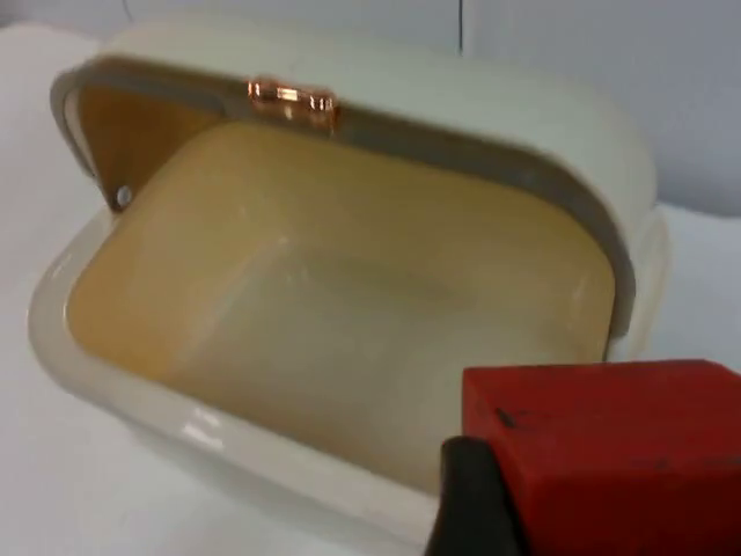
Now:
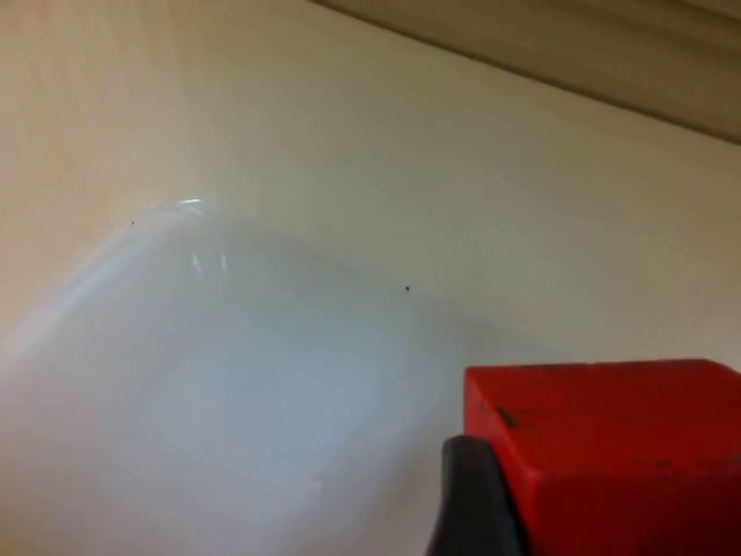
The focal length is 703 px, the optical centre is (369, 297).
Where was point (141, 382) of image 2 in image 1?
[278, 348]
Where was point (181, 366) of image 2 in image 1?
[297, 338]
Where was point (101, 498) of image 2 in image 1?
[267, 404]
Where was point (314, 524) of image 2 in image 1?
[374, 405]
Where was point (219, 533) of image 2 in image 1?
[327, 414]
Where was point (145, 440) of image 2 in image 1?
[284, 375]
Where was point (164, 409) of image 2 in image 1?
[292, 360]
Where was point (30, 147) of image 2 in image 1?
[209, 234]
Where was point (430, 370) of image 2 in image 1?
[431, 324]
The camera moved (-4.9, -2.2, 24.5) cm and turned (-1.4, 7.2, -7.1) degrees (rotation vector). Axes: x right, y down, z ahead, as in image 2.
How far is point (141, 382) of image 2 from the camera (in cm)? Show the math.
Match in image 1: (278, 348)
Lens distortion: small
Corrected for the turn = (278, 348) rotated by (1.4, -7.2, 7.1) degrees = (182, 314)
Disparity in y = 314 − 382 = -68 px
Pixels from centre = 314 − 297 = 17 px
Depth = (focal length × move down − pixels from centre × move ahead) / disparity = (703 × (-2.2) − 17 × 24.5) / (-68) = (-1546.6 − 416.5) / (-68) = -1963.1 / (-68) = 28.9 cm
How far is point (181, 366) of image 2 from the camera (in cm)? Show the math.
Match in image 1: (297, 338)
Lens distortion: small
Corrected for the turn = (297, 338) rotated by (1.4, -7.2, 7.1) degrees = (203, 307)
Disparity in y = 307 − 366 = -59 px
Pixels from centre = 307 − 297 = 10 px
Depth = (focal length × move down − pixels from centre × move ahead) / disparity = (703 × (-2.2) − 10 × 24.5) / (-59) = (-1546.6 − 245) / (-59) = -1791.6 / (-59) = 30.4 cm
